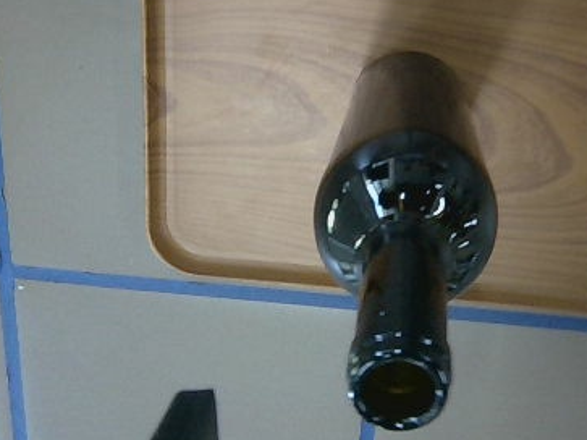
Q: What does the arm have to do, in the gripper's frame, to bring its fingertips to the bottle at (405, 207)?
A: Left 0.5 centimeters, up 2.1 centimeters, forward 10.6 centimeters.
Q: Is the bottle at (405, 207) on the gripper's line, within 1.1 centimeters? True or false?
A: False.
